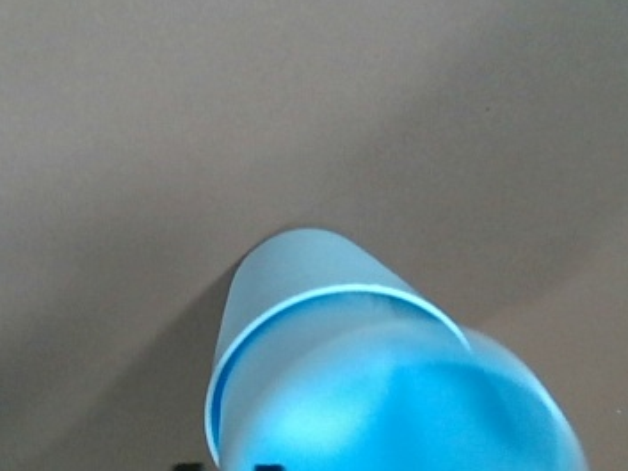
Operator: is there a paler blue cup here
(yes/no)
Robot: yes
Operator: Any bright blue cup in view? (yes/no)
Robot: yes
